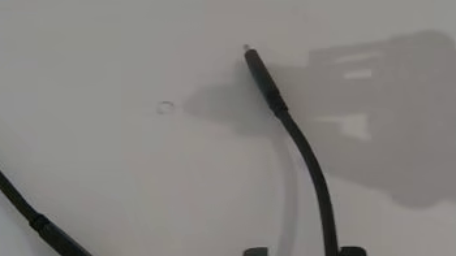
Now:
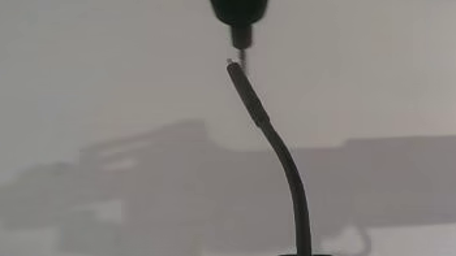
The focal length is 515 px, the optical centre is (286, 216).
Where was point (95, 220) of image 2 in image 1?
[200, 189]
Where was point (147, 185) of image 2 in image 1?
[266, 151]
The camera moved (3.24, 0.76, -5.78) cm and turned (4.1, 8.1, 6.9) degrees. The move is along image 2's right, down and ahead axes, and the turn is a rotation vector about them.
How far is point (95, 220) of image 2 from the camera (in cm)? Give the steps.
Match in image 1: (200, 189)
Lens distortion: small
Corrected for the turn = (200, 189) rotated by (-4.1, -8.1, -6.9) degrees = (123, 241)
Disparity in x = 123 - 95 = 28 px
Pixels from centre = 123 - 286 = -163 px
Depth = (focal length * move right - pixels from centre * move ahead) / disparity = (515 * 3.24 - (-163) * (-5.78)) / 28 = (1668.6 - 942.14) / 28 = 726.46 / 28 = 25.9 cm
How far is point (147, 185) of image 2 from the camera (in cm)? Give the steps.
Match in image 1: (266, 151)
Lens distortion: small
Corrected for the turn = (266, 151) rotated by (-4.1, -8.1, -6.9) degrees = (187, 195)
Disparity in x = 187 - 147 = 40 px
Pixels from centre = 187 - 286 = -99 px
Depth = (focal length * move right - pixels from centre * move ahead) / disparity = (515 * 3.24 - (-99) * (-5.78)) / 40 = (1668.6 - 572.22) / 40 = 1096.38 / 40 = 27.4 cm
